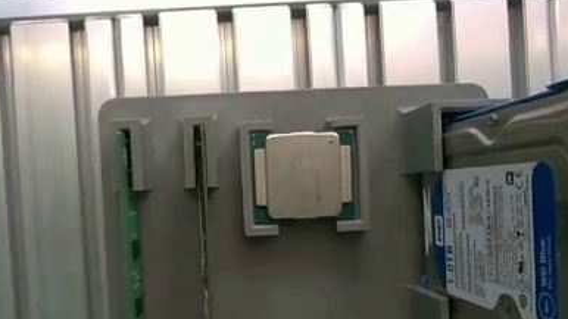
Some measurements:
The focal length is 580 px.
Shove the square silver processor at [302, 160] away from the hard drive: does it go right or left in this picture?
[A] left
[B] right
A
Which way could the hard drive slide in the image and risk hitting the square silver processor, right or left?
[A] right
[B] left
B
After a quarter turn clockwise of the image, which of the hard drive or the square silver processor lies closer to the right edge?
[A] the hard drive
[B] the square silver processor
B
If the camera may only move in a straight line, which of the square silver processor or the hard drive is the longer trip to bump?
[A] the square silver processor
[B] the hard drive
A
